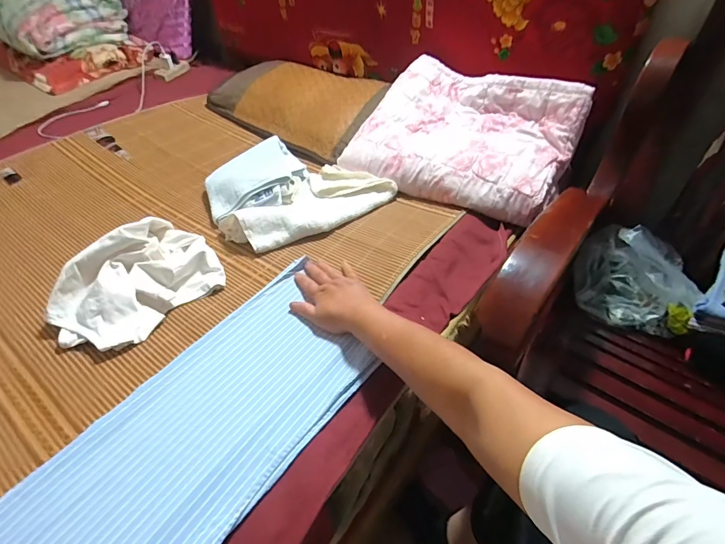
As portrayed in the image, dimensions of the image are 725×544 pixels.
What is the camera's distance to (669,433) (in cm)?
58.4

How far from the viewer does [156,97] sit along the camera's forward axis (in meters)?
1.260

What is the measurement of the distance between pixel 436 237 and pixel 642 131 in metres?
0.497

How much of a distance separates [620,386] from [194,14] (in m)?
1.752

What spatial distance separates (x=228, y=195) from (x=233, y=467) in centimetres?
53.8

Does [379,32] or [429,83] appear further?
[379,32]

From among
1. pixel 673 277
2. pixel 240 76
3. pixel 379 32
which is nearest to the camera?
pixel 673 277

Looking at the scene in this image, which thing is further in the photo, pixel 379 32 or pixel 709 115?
pixel 379 32

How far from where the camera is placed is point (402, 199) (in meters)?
0.832

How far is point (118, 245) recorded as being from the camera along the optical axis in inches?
23.94

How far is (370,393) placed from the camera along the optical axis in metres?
0.517

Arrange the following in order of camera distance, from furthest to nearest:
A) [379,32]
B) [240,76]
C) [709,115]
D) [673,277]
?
[240,76], [379,32], [709,115], [673,277]

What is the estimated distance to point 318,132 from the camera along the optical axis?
99.0cm

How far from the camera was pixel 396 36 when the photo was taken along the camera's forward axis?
1.010m

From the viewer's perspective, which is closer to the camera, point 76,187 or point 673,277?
point 673,277

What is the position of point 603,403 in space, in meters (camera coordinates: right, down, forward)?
(0.382, 0.209, 0.616)

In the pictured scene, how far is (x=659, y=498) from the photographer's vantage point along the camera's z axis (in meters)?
0.218

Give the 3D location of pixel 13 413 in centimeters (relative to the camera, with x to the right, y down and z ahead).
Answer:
(-44.4, 18.0, 49.5)

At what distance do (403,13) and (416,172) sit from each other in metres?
0.466

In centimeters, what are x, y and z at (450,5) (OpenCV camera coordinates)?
(20.3, -61.7, 90.0)

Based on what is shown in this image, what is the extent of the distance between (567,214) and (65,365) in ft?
2.502

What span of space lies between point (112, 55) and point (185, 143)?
30.87 inches

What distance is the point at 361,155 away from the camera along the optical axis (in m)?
0.863
